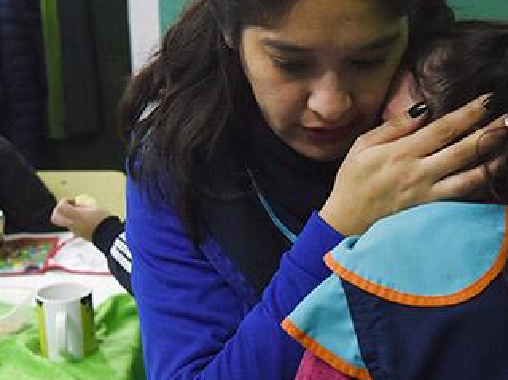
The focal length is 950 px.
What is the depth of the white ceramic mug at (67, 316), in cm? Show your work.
Opposite edges: (64, 281), (64, 361)
Actual span ≈ 12.5 cm
Span in pixels = 361 - 281 = 80 px
Depth = focal length * actual span / span in pixels = 950 * 12.5 / 80 = 148.4 cm
